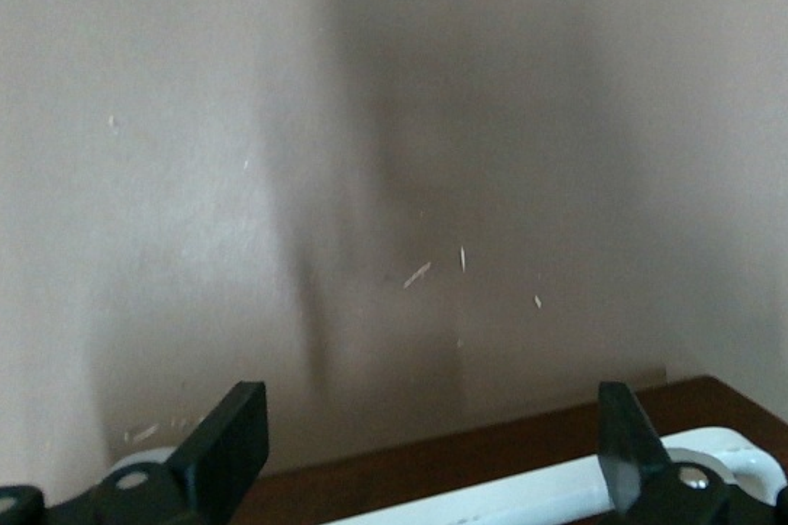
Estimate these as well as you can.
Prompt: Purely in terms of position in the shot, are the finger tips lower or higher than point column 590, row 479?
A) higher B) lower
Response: A)

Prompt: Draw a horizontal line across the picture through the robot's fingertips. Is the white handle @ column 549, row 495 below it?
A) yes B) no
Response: A)

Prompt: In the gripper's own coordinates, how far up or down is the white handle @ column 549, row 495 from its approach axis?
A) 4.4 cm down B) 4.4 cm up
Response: A)

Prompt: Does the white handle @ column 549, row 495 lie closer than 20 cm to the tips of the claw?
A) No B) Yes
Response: B)

